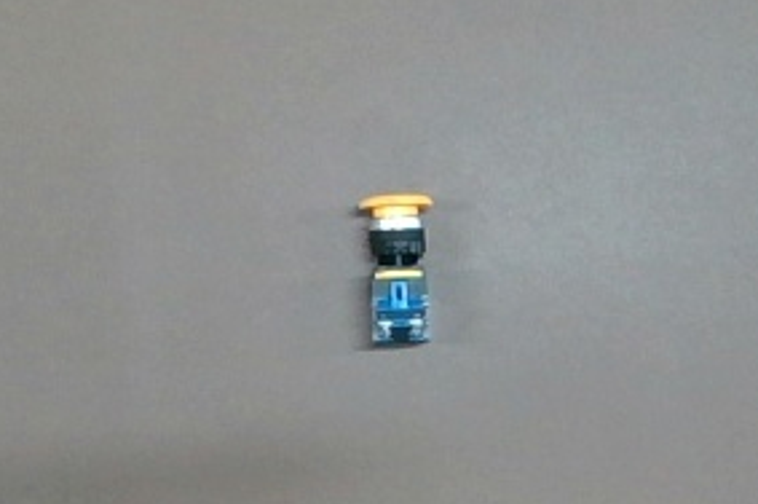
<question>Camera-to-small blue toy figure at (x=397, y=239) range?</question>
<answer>53.8 cm</answer>
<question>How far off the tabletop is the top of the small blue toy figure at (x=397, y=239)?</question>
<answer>3.5 cm</answer>
